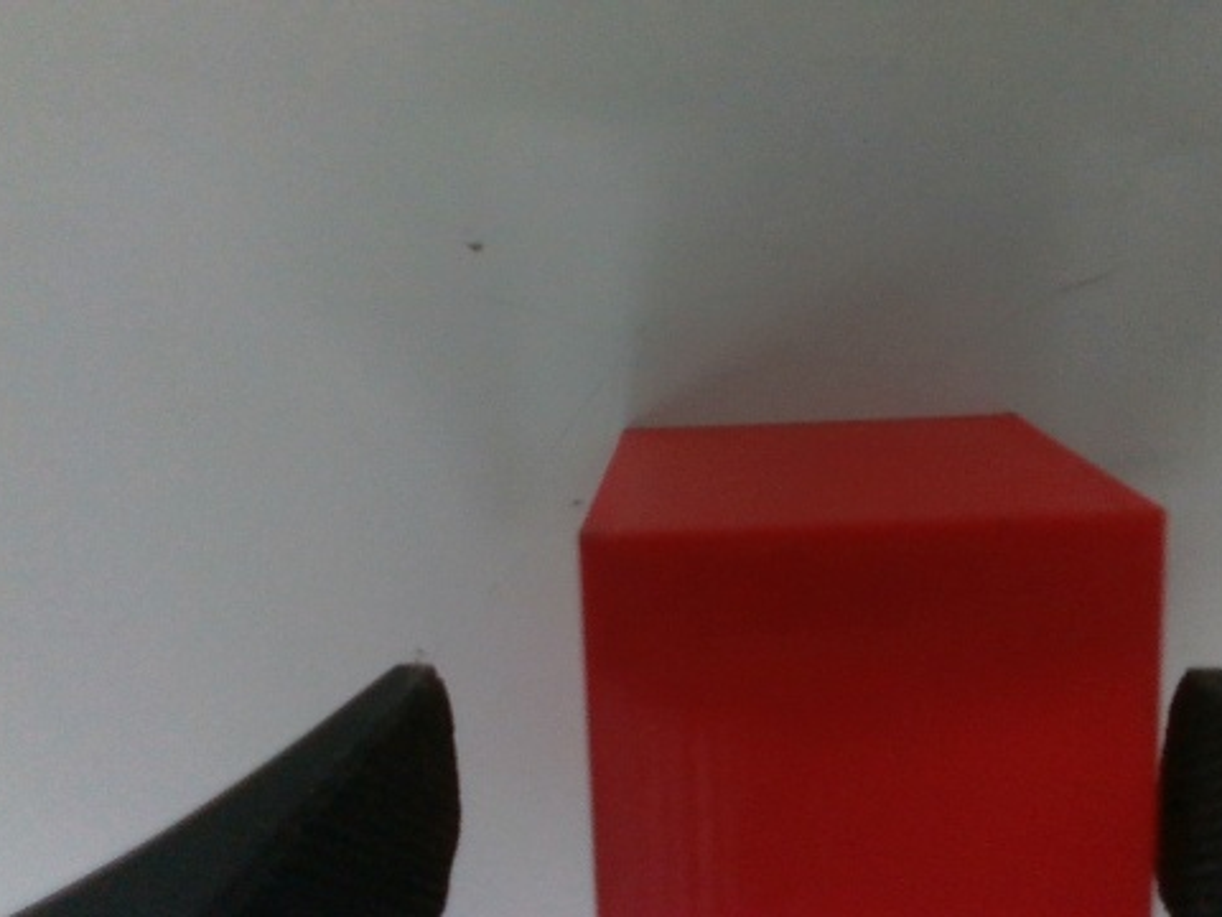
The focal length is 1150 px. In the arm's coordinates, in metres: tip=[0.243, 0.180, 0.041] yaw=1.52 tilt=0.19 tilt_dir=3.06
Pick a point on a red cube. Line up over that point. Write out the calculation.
Red cube: at (874, 668)
Spot straight below the gripper: (805, 763)
Offset right in the image ≈ 0.004 m
Offset up in the image ≈ 0.016 m
Image right, in the arm's axes = (cos(yaw), sin(yaw)) = (cos(1.52), sin(1.52)) = (0.051, 0.999)
Image up, in the arm's axes = (-sin(yaw), cos(yaw)) = (-0.999, 0.051)
Move = offset right * image right + offset up * image up = 0.004 * (0.051, 0.999) + 0.016 * (-0.999, 0.051) = (-0.016, 0.005) m
Goal = tip + move = (0.243, 0.180) + (-0.016, 0.005) = (0.227, 0.185) m
Length of the move = sqrt((-0.016)^2 + 0.005^2) = 0.017 m
Already lined up (within 0.02 m)? 0.017 < 0.02, so yes
